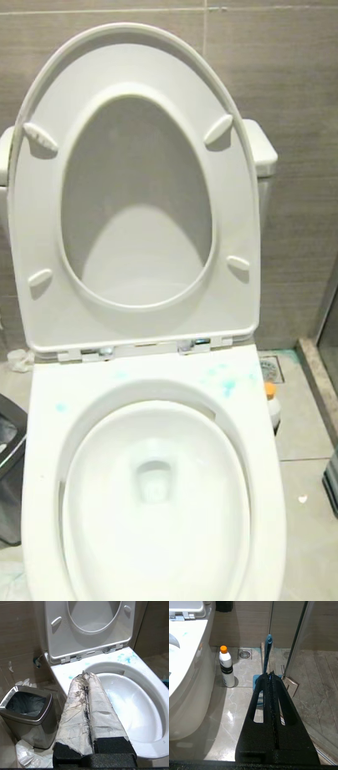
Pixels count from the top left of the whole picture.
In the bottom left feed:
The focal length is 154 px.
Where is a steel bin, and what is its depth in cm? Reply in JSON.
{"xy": [26, 716], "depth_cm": 64.1}
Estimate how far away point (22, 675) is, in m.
1.095
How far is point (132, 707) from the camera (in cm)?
66.6
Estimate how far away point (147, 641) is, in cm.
110.6
